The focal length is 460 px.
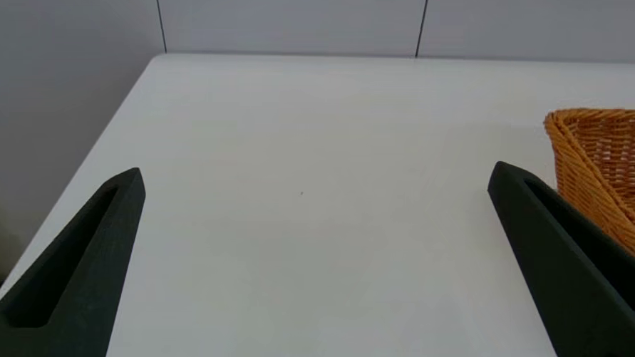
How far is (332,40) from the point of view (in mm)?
684

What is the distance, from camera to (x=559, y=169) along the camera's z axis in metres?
0.40

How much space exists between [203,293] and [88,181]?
0.19 m

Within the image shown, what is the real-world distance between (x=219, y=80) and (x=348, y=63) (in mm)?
192

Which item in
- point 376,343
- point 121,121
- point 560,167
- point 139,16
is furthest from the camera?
point 139,16

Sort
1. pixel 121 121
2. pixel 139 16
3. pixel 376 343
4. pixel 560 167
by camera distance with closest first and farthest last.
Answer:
pixel 376 343
pixel 560 167
pixel 121 121
pixel 139 16

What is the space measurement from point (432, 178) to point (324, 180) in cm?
11.2

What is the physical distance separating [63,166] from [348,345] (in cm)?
68.2

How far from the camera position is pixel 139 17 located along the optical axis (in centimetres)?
63.9

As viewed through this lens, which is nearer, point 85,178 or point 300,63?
point 85,178

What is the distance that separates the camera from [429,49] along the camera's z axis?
0.70 metres

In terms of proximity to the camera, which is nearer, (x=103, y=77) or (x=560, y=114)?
(x=560, y=114)

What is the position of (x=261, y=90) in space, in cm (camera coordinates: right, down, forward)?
(-7.4, -11.4, 60.5)

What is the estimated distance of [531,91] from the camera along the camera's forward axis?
2.136ft

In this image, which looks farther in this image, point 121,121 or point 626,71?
point 626,71

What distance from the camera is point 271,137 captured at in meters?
0.52

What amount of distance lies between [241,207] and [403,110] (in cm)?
26.5

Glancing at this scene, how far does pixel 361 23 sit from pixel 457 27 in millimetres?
139

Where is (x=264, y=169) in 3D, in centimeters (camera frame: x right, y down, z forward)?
(-5.5, -0.9, 47.4)

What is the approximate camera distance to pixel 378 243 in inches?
15.93

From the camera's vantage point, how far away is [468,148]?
1.744 ft

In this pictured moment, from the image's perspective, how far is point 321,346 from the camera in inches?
12.67

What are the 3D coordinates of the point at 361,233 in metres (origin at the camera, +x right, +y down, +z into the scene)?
(0.039, 0.049, 0.413)
